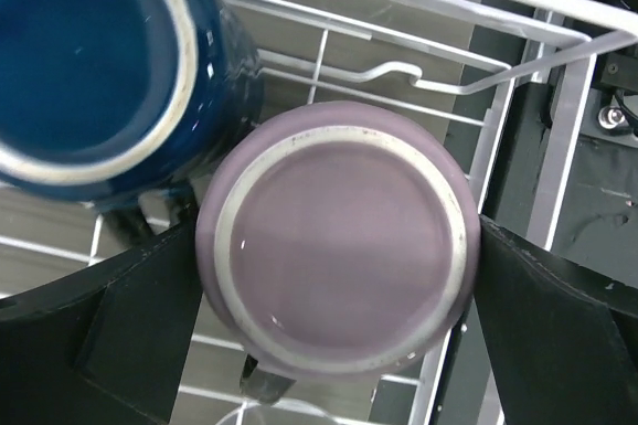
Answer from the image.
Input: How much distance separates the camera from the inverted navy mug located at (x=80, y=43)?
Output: 11.3 cm
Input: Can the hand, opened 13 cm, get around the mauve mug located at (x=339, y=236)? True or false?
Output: true
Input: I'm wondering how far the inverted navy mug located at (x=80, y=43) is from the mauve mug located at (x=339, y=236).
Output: 8.7 cm
